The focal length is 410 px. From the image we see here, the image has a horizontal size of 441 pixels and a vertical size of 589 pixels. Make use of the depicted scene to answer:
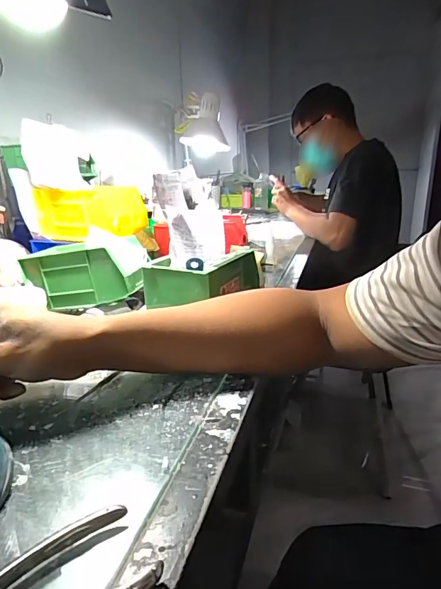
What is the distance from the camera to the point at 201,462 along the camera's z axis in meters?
0.304

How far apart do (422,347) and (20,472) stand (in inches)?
13.50

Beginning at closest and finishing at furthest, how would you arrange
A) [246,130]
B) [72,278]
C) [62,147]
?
[72,278] → [62,147] → [246,130]

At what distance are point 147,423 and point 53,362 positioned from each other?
0.098 m

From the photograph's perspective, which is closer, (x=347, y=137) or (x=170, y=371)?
(x=170, y=371)

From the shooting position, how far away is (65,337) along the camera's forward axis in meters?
0.353

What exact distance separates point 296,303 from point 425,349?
0.435ft

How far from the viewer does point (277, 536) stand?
1.092 m

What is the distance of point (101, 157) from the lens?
133.2 cm

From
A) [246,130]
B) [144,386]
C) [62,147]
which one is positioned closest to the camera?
[144,386]

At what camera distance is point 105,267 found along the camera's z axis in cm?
55.2

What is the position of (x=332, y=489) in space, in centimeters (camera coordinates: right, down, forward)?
(33.4, 58.2, 121.3)

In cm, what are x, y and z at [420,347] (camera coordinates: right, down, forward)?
(17.9, 4.7, 36.4)

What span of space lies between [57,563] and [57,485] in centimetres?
6.5

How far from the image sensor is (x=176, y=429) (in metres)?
0.337

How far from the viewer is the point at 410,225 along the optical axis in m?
2.455

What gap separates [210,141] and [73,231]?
717 millimetres

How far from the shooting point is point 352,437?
133.0 centimetres

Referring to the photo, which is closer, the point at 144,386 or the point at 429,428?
the point at 144,386

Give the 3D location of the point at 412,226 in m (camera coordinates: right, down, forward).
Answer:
(1.160, -0.414, 2.452)

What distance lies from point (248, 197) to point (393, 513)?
1291mm

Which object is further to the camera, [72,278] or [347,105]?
[347,105]

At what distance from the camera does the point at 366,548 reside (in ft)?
1.645
